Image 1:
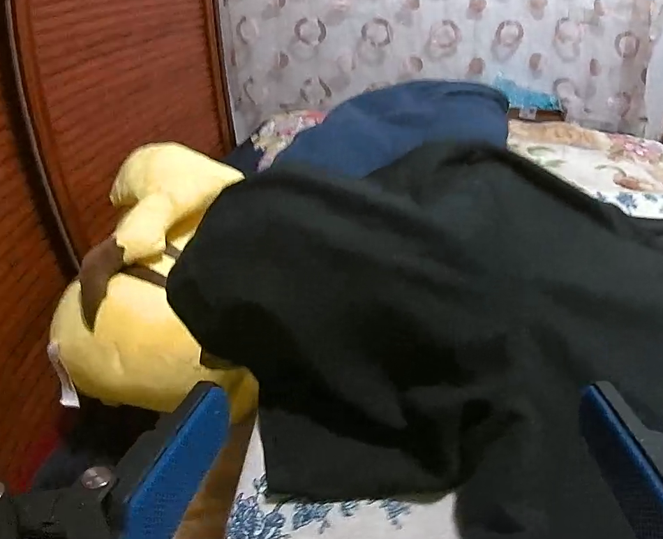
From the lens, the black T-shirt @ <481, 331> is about 0.175 metres away.
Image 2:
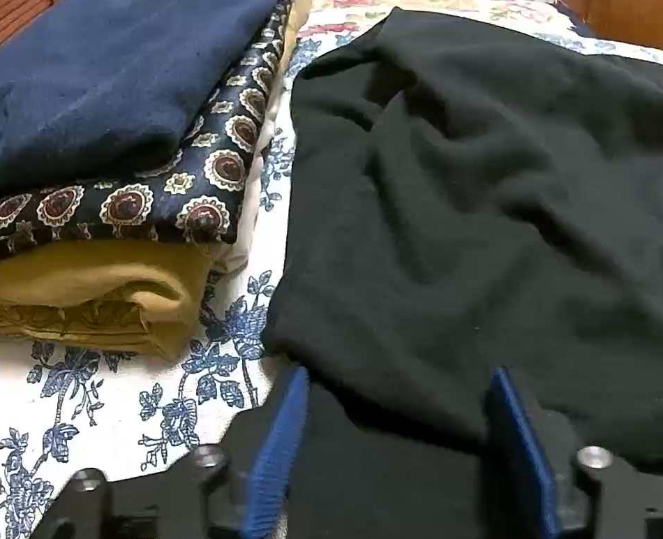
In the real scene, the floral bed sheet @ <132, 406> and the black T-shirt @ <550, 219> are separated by 0.156 metres, point to point.
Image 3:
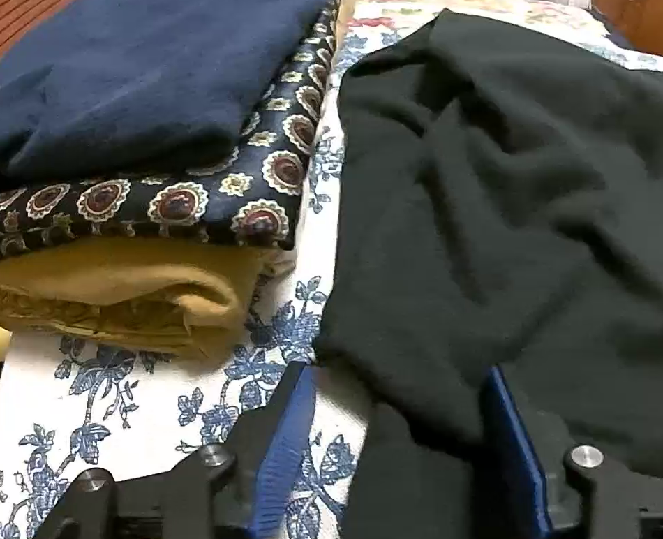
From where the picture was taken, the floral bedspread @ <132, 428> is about 0.123 metres away.
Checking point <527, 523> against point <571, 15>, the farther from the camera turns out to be point <571, 15>.
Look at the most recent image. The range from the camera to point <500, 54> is 0.173 metres.
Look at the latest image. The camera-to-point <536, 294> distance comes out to 0.125 metres.
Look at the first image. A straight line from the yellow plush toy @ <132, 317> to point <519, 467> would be 0.362 metres long.
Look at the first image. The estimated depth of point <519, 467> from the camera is 0.148 metres.
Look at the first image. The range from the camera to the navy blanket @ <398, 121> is 0.314 metres.
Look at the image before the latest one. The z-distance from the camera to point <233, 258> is 0.148 metres.
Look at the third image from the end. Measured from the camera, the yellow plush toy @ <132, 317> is 0.390 metres away.
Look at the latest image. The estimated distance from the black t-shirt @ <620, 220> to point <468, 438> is 0.109 metres.
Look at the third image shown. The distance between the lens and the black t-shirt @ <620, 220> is 0.142 metres.
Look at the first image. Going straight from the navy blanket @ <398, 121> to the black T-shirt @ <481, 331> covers 0.197 metres.
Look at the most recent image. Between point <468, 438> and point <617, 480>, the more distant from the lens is point <468, 438>.
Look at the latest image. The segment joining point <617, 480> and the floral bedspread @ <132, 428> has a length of 0.133 metres.
